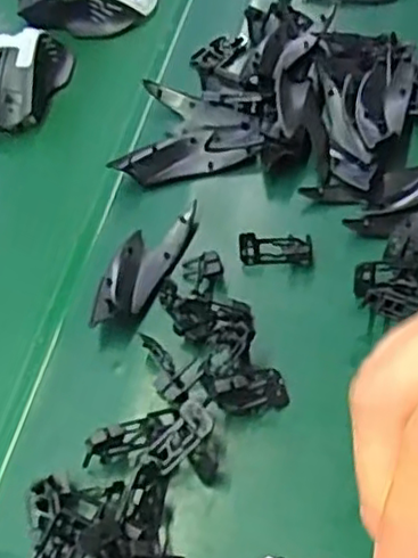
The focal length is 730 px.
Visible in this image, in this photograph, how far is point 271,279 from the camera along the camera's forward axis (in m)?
0.428

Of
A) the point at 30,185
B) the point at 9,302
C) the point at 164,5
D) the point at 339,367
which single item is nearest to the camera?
the point at 339,367

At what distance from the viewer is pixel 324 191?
0.456 m

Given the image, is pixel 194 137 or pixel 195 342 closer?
pixel 195 342

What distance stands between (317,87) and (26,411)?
288 mm

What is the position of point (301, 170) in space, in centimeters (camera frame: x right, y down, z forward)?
(6.0, -7.0, 47.0)

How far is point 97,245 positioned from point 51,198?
68 mm

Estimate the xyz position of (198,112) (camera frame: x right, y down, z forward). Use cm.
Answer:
(-0.7, -11.5, 50.3)

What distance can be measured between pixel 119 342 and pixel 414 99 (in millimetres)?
251

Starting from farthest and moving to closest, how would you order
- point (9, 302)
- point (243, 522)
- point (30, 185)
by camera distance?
1. point (30, 185)
2. point (9, 302)
3. point (243, 522)

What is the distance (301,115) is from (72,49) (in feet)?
0.713

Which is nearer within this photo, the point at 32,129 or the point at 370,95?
the point at 370,95

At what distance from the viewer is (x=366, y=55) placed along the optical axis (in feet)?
1.666

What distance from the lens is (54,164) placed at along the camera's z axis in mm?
529

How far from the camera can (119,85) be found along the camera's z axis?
565 mm

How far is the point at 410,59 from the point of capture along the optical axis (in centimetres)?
49.9

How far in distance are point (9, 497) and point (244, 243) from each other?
187mm

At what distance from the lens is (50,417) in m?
0.397

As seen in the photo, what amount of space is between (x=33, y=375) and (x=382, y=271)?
20.5 centimetres

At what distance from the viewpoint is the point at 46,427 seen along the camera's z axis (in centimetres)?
39.4

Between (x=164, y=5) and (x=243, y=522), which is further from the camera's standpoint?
(x=164, y=5)

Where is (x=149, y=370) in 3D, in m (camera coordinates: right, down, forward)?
(-0.032, 0.050, 0.406)

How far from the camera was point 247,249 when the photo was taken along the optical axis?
17.03 inches
